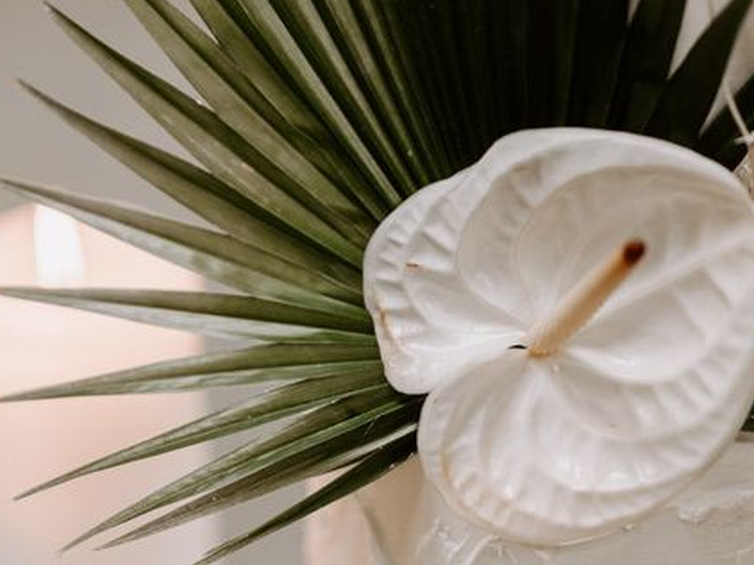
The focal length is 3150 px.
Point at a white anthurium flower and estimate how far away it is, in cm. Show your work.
Position in the image: (576, 326)
Edge pixels: (444, 494), (708, 161)
Size in pixels = sqrt((708 - 444)^2 + (494 - 161)^2) = 425 px
Physical size: about 9.2 cm
Depth = focal length * physical size / size in pixels = 3150 * 9.2 / 425 = 68.2 cm
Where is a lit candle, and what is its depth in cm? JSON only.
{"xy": [6, 451], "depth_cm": 79.9}
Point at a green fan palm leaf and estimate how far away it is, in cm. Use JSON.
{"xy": [383, 104], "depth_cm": 71.8}
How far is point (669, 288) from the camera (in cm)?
68.1
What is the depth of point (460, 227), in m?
0.687
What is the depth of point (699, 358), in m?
0.674
